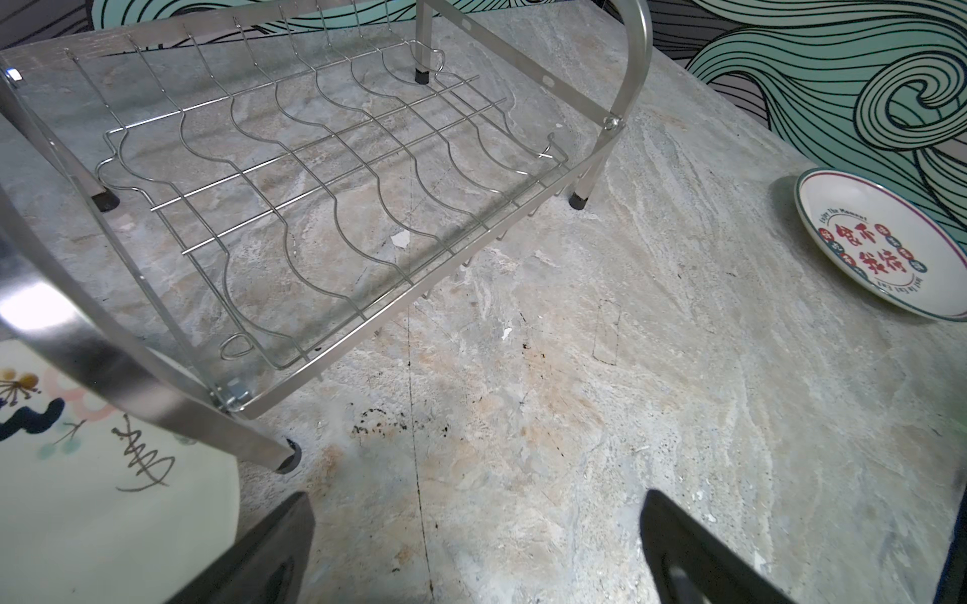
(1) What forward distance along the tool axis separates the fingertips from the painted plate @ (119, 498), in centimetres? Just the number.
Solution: 4.8
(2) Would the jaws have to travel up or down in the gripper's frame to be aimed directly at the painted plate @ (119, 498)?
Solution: down
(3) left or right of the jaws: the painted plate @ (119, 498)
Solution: left
